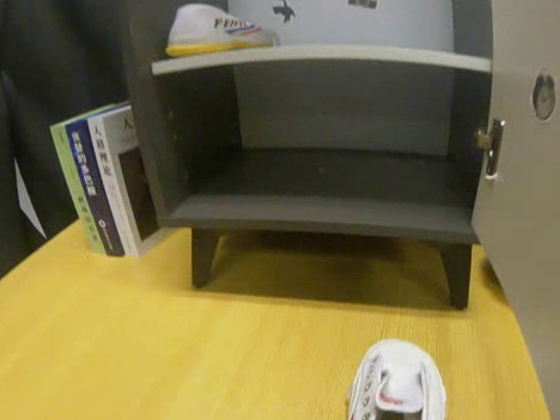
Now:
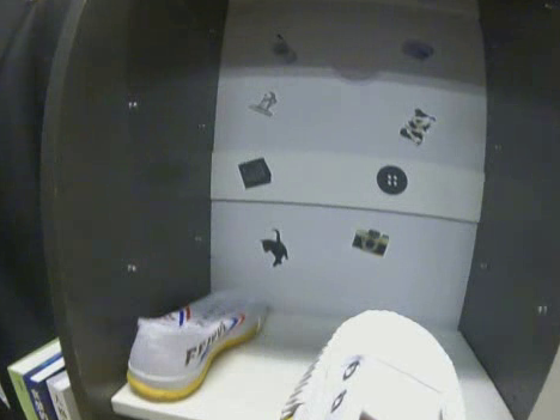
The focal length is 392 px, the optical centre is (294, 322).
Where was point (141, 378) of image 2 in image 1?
[178, 41]
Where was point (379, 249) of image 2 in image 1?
[371, 4]
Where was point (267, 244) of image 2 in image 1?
[277, 9]
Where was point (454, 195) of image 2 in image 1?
out of view
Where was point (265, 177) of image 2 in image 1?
out of view
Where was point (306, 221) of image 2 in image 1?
out of view
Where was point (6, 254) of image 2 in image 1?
[37, 90]
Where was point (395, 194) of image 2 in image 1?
out of view
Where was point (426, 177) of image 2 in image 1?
out of view
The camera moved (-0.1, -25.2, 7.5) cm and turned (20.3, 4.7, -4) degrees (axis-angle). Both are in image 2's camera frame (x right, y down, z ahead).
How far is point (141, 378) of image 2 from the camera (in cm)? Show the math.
Match in image 1: (178, 41)
Lens distortion: too large to triangulate
Depth ~ 28.7 cm
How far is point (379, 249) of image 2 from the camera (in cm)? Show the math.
Match in image 1: (371, 4)
Lens distortion: too large to triangulate
Depth ~ 47.7 cm
